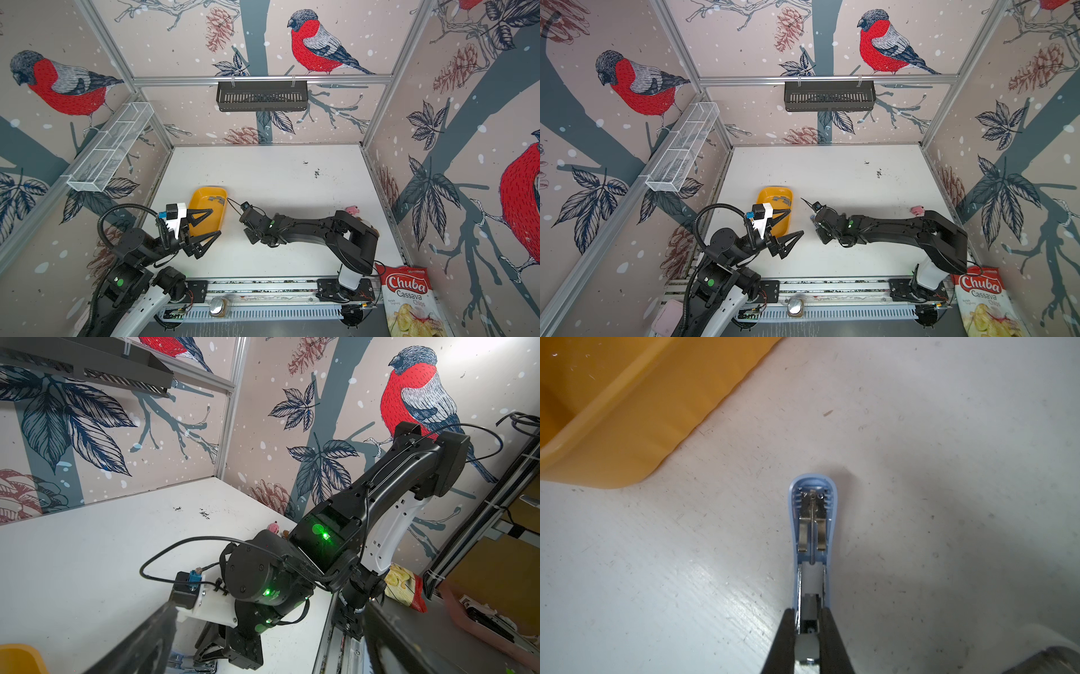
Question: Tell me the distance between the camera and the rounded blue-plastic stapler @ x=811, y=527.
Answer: 12.0 cm

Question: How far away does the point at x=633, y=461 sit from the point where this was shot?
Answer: 12.6 cm

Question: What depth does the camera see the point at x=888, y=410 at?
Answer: 15.6 cm

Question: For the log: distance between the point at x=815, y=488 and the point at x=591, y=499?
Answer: 17.8 cm

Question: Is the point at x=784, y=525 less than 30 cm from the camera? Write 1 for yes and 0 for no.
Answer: 1

